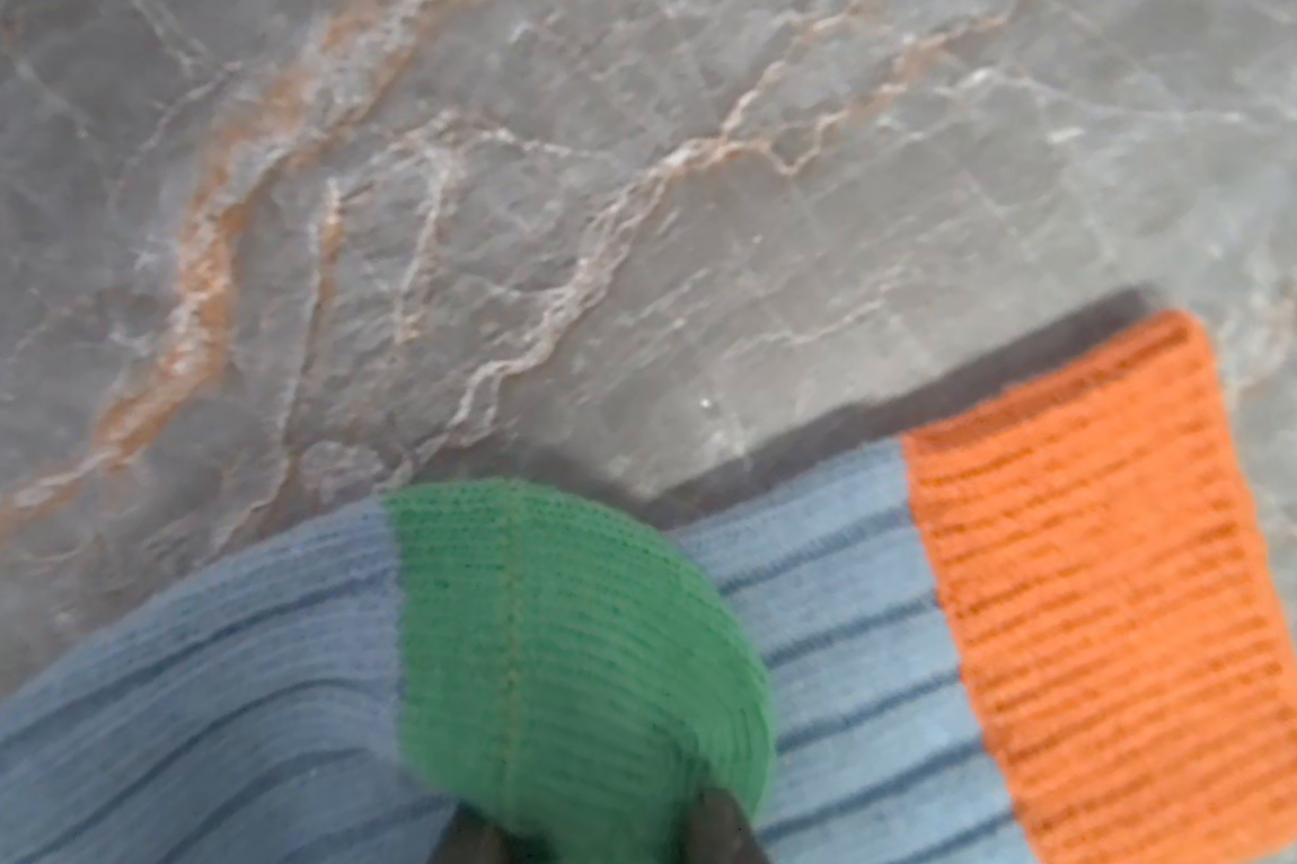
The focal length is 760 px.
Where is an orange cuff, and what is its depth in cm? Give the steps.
Position in the image: (1079, 494)
Endpoints: (962, 675), (1270, 582)
Apparent size = √((1270 − 962)² + (675 − 582)²) = 322 px
Real size ≈ 4.2 cm
Depth = focal length × real size ÷ apparent size = 760 × 4.2 ÷ 322 = 9.9 cm
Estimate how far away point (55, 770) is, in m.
0.096
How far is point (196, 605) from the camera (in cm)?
9.4
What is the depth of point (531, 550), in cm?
9.3
